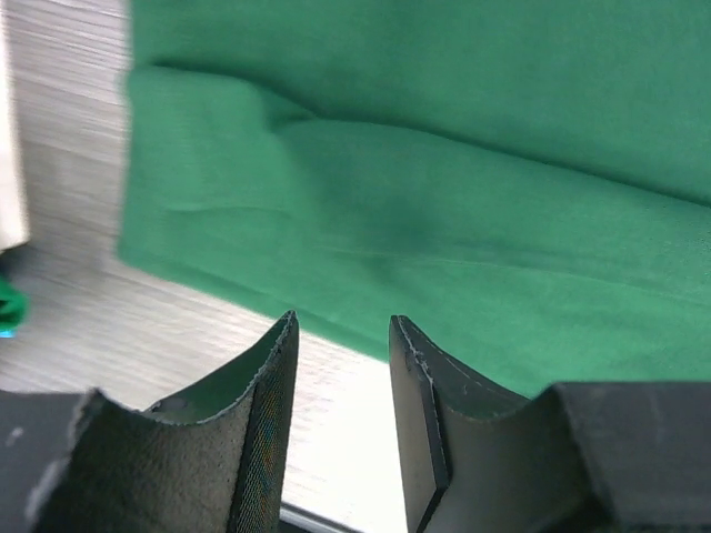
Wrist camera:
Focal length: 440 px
Q1. Who's farther from the camera here, point column 626, row 185 or point column 146, row 251?
[1] point column 626, row 185
[2] point column 146, row 251
A1. 2

Q2. Let me know the depth of point column 226, row 179.
[1] 2.5 cm
[2] 19.4 cm
[3] 4.9 cm
[4] 9.8 cm
A2. 2

Q3. Distance of point column 238, row 34 from the lens?
[1] 3.1 cm
[2] 9.9 cm
[3] 17.5 cm
[4] 5.6 cm
A3. 3

Q4. How far away from the viewer does point column 373, row 98 sit?
[1] 17.1 cm
[2] 9.7 cm
[3] 30.1 cm
A4. 1

Q5. Which is further off, point column 473, row 494 or point column 304, row 300?
[1] point column 473, row 494
[2] point column 304, row 300
A5. 2

